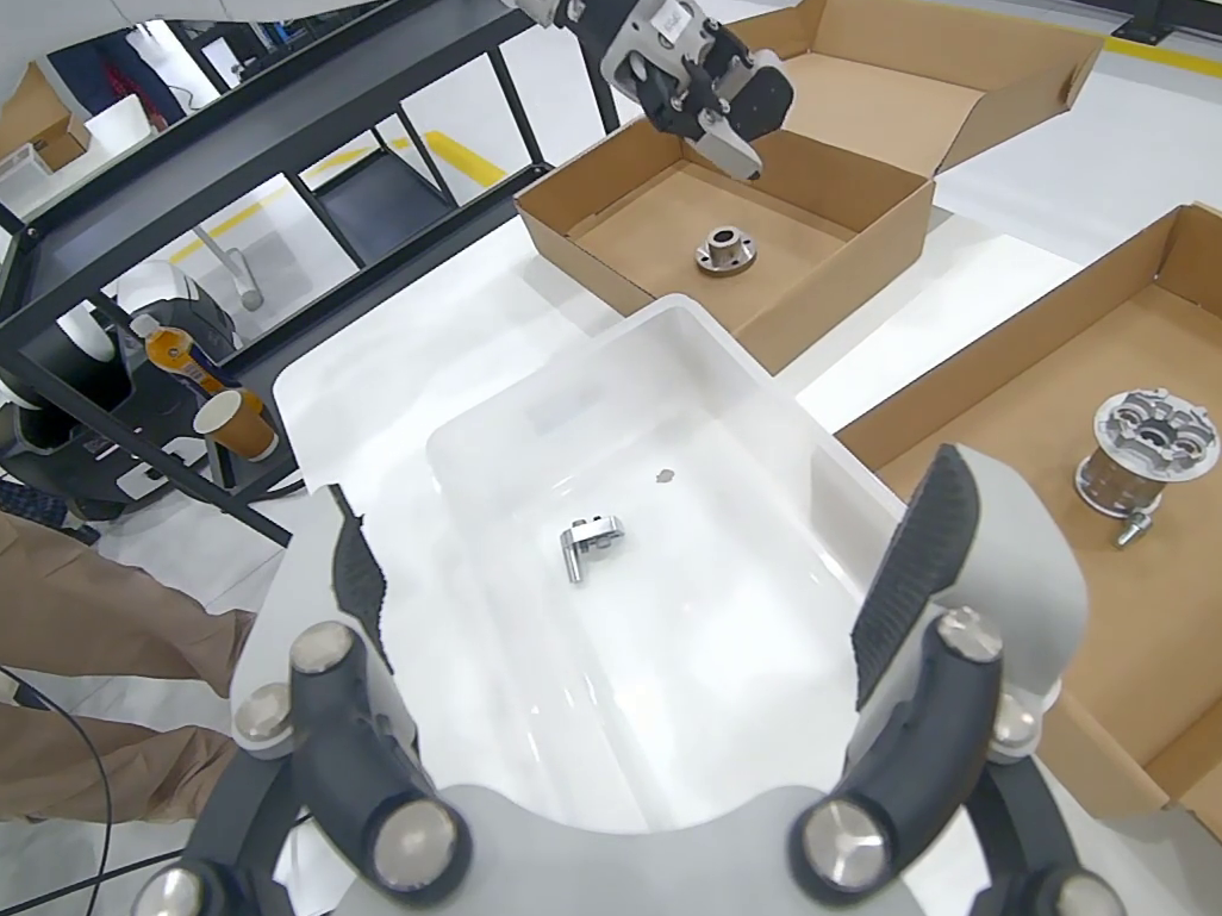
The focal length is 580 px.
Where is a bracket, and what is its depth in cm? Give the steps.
Pixel: (592, 544)
Edge pixels: (565, 563), (608, 515)
Size in pixels = sqrt((608 - 565)^2 + (563 - 515)^2) = 64 px
Physical size ≈ 4.2 cm
Distance = focal length * physical size / size in pixels = 580 * 4.2 / 64 = 38.1 cm
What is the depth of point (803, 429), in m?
0.301
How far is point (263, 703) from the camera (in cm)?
7.4
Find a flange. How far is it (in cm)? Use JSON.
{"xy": [725, 254], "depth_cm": 50.5}
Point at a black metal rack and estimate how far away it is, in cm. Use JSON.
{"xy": [250, 151], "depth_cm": 71.4}
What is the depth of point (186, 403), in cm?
118.1
